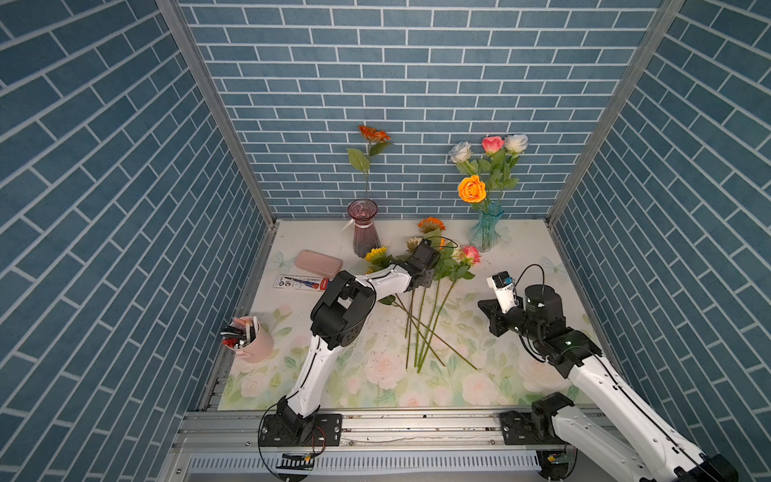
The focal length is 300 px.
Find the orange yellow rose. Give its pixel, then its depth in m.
(471, 189), 0.827 m
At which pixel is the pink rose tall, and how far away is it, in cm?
(496, 168), 97.0 cm
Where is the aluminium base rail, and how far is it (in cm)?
(376, 447), 73.3 cm
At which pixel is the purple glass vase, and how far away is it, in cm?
(364, 211), 101.1 cm
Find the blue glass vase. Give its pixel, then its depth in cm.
(484, 235), 108.3 cm
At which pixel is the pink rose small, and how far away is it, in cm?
(470, 255), 106.6 cm
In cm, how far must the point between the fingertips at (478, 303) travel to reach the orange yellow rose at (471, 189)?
31.5
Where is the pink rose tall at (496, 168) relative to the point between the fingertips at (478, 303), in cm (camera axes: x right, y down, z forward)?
10.5, -40.9, 17.4
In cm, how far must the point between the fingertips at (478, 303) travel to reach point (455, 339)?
18.3
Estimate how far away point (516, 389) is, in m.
0.82
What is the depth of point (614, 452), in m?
0.52
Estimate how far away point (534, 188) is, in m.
1.16
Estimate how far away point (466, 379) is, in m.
0.84
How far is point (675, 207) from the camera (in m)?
0.71
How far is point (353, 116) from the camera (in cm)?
93.0
